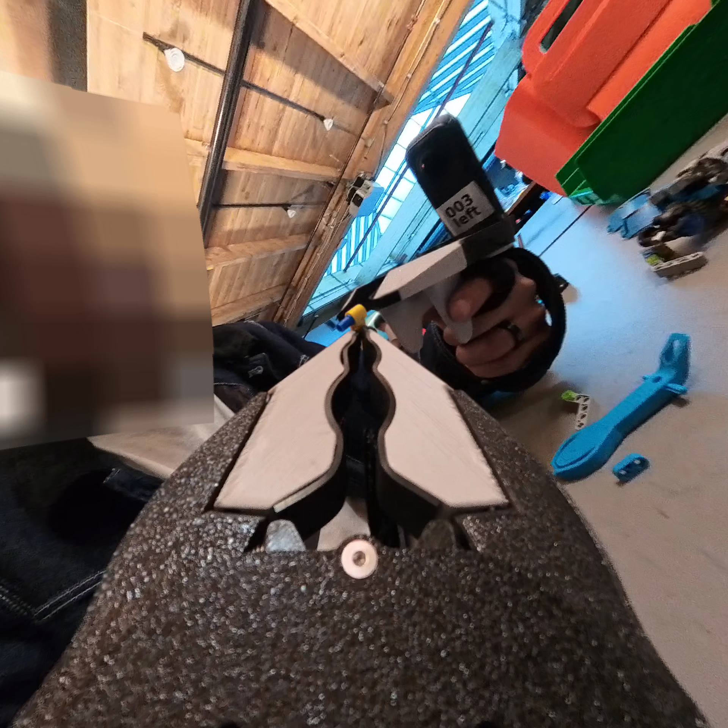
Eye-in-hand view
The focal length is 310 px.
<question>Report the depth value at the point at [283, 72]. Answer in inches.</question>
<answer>123.0 inches</answer>
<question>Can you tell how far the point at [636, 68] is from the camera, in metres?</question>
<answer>0.535 metres</answer>
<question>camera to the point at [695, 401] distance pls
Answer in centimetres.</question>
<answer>14.9 centimetres</answer>
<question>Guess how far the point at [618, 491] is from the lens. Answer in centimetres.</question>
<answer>14.9 centimetres</answer>
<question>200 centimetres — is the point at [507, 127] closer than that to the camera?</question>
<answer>yes</answer>
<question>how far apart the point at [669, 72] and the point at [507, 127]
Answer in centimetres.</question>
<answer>38.7 centimetres</answer>
